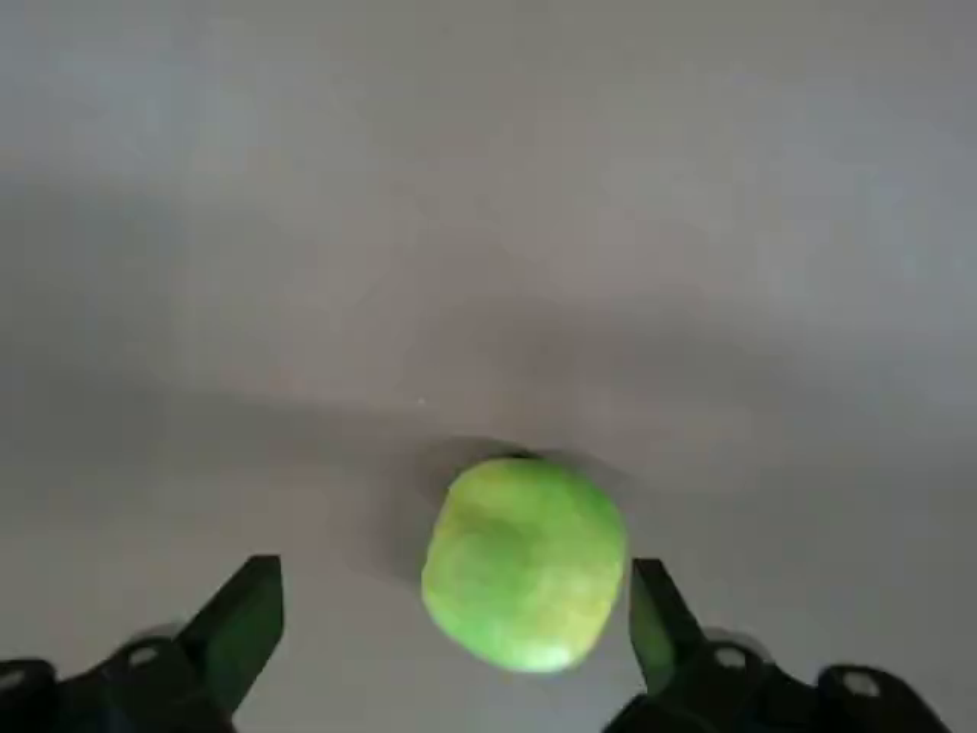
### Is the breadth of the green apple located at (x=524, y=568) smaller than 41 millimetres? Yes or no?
no

